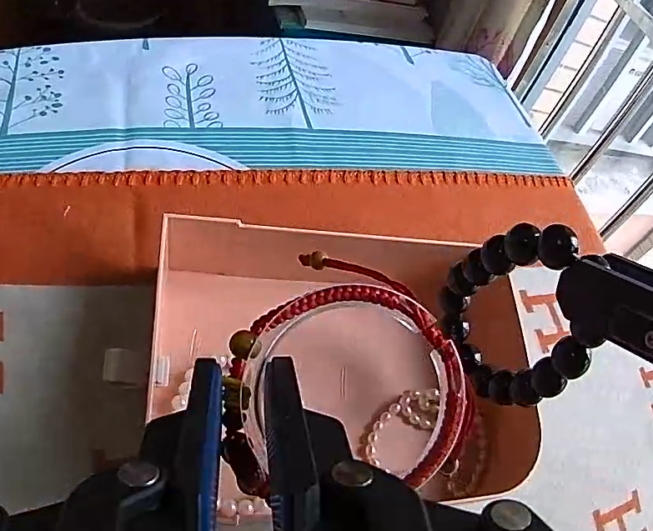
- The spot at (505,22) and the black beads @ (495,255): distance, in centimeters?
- Approximately 56.7cm
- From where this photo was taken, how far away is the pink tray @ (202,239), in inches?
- Approximately 9.3in
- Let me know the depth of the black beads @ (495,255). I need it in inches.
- Approximately 7.1in
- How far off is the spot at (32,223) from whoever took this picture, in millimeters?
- Approximately 251mm
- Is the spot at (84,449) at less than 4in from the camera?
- No
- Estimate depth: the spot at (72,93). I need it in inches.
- Approximately 12.2in
